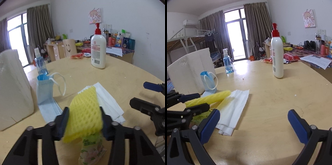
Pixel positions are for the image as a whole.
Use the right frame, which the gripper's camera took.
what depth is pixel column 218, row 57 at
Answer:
3216 mm.
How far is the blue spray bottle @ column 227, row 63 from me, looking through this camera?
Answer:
397 mm.
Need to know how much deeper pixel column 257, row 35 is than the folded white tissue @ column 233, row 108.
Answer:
2899 mm.
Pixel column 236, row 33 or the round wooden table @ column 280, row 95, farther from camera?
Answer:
Pixel column 236, row 33.
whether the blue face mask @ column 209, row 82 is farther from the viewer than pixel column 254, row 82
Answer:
No.
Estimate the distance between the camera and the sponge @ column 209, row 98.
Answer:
164 mm.
